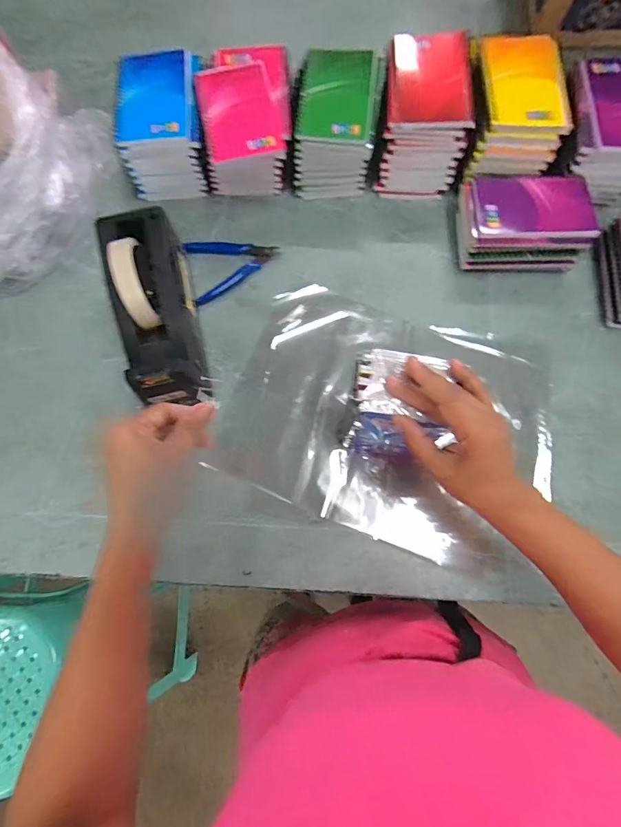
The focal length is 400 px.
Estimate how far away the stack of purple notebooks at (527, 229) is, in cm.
48.4
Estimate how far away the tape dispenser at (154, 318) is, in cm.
43.5
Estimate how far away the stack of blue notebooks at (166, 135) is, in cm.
50.8
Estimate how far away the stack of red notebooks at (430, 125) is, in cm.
50.2
